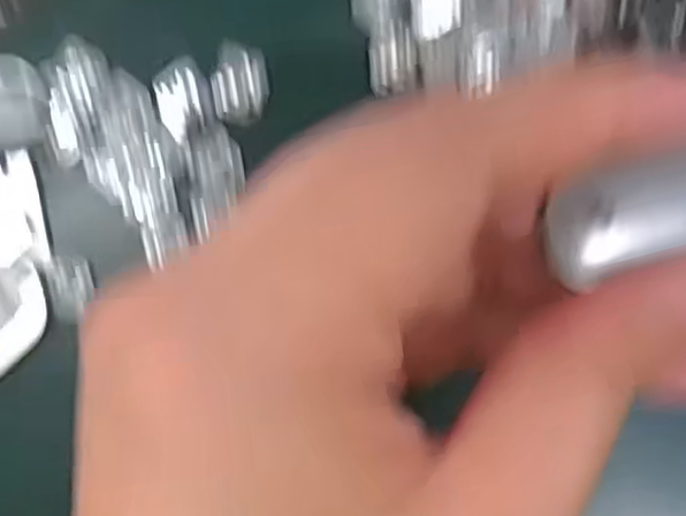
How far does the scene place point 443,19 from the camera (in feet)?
0.612

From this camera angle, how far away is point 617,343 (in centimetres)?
12.1

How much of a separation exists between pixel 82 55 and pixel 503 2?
8.8 cm

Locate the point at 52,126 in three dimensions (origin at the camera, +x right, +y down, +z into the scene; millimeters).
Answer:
(-61, -28, 179)

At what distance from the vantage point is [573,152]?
0.115 metres

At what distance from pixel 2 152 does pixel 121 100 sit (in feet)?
0.092

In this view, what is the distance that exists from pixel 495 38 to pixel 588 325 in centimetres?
8.6

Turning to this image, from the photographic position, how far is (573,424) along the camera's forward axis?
118mm

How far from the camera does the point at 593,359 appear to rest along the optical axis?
0.120m

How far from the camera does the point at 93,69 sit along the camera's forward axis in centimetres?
18.0

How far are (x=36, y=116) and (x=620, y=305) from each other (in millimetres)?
123

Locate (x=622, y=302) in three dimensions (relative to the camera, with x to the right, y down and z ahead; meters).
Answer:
(0.037, 0.006, 0.121)

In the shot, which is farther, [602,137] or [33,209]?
[33,209]

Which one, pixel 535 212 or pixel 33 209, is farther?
pixel 33 209

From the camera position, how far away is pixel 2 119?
18.0cm

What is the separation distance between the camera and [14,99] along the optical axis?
179mm

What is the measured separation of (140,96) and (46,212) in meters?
0.032

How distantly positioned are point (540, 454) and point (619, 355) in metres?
0.018

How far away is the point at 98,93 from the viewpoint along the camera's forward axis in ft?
0.594

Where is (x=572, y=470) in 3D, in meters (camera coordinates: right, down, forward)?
(0.030, 0.028, 0.118)
